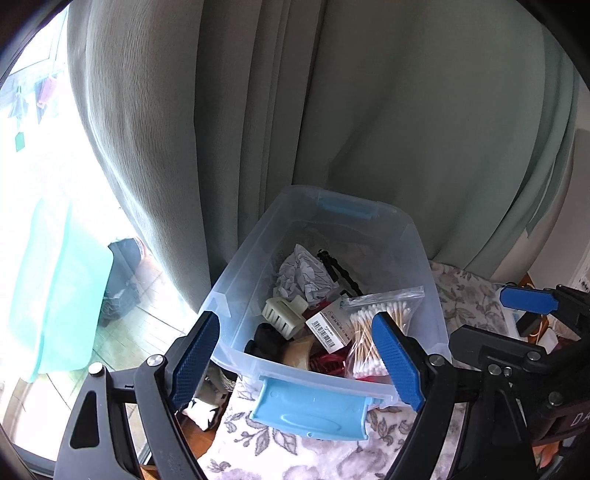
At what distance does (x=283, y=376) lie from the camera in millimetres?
127

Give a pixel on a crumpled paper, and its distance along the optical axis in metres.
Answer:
(304, 273), 0.281 metres

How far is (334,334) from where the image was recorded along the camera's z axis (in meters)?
0.209

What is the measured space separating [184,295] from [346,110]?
0.322 m

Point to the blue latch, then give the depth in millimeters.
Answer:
[313, 409], 132 millimeters

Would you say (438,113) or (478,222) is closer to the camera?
(438,113)

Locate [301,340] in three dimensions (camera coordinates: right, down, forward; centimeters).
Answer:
(0.9, 10.1, 24.4)

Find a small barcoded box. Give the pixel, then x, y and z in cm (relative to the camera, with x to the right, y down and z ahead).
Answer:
[330,327], at (3.6, 7.5, 21.1)

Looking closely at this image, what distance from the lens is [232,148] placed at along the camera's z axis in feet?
0.602

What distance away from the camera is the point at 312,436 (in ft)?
0.372

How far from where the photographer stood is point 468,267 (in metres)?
0.383

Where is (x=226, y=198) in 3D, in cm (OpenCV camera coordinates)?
(-6.7, -5.3, 21.6)

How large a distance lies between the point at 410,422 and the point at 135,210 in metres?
0.383

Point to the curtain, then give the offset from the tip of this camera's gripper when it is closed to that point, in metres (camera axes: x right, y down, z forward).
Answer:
(332, 111), offset (0.058, -0.242, 0.156)

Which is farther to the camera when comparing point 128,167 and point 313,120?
point 313,120

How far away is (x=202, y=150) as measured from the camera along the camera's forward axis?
16.3cm

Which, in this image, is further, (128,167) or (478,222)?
(478,222)

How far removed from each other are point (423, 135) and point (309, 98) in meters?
0.176

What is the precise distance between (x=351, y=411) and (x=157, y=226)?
19.1 cm

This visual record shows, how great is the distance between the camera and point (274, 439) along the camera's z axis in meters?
0.191

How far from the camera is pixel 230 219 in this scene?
9.36 inches
